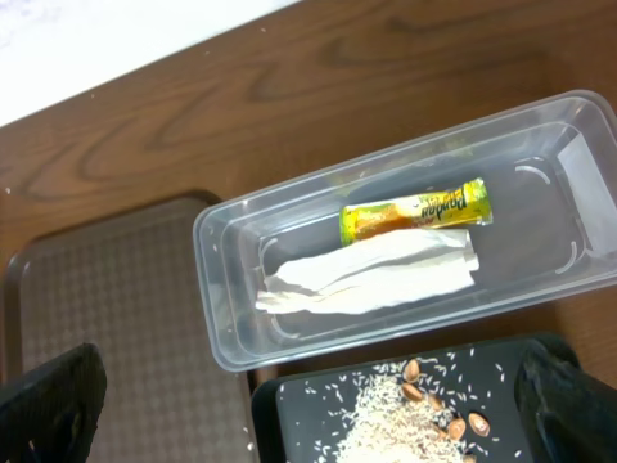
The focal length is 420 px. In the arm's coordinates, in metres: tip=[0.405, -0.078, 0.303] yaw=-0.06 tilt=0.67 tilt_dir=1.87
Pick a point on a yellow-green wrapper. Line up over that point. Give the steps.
Yellow-green wrapper: at (450, 207)
Where the gripper would land: (394, 331)
Error right in the picture ≈ 0.052 m
Error up in the picture ≈ 0.106 m
Picture right, in the arm's axes = (cos(yaw), sin(yaw)) = (cos(-0.06), sin(-0.06)) = (0.998, -0.060)
Picture up, in the arm's axes = (-sin(yaw), cos(yaw)) = (0.060, 0.998)
Move = error right × picture right + error up × picture up = 0.052 × (0.998, -0.060) + 0.106 × (0.060, 0.998) = (0.058, 0.103) m
Goal = tip + move = (0.405, -0.078) + (0.058, 0.103) = (0.463, 0.025) m
Length of the move = √(0.058² + 0.103²) = 0.118 m
Lined up before moving (within 0.02 m)? 0.118 ≥ 0.02, so no
